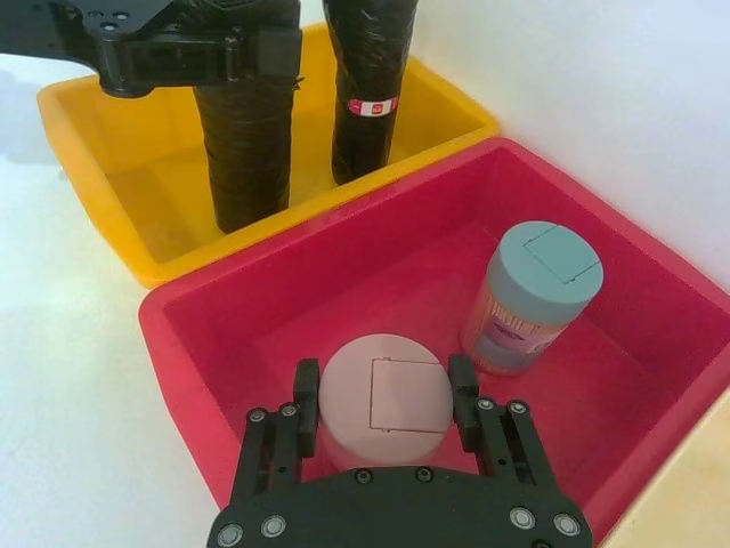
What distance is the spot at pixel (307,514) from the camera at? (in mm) That's 96 mm.
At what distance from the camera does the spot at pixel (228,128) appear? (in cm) Its depth is about 22.0 cm.
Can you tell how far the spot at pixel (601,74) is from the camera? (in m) 0.239 m, roughly.
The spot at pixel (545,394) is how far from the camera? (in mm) 251 mm or so.
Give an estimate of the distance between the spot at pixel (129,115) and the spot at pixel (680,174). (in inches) My estimate is 13.3 in.
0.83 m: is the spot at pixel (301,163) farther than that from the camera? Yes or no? no
